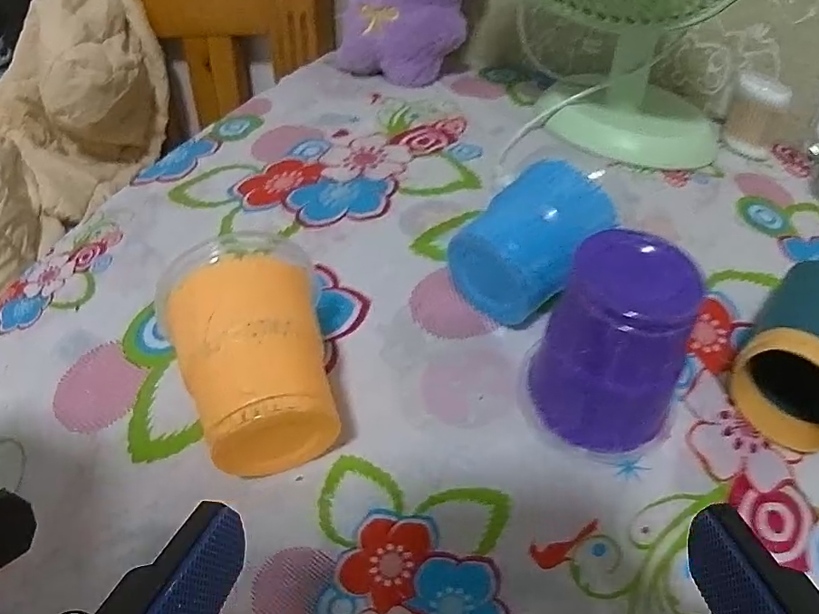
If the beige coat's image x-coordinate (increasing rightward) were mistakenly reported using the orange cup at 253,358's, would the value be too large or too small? Too large
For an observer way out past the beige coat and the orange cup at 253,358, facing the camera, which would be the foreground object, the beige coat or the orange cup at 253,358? The beige coat
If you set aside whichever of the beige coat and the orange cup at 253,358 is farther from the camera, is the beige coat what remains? No
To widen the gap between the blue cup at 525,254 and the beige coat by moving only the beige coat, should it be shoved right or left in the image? Left
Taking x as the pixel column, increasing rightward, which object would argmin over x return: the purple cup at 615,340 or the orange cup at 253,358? The orange cup
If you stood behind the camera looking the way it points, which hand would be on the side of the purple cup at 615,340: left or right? Right
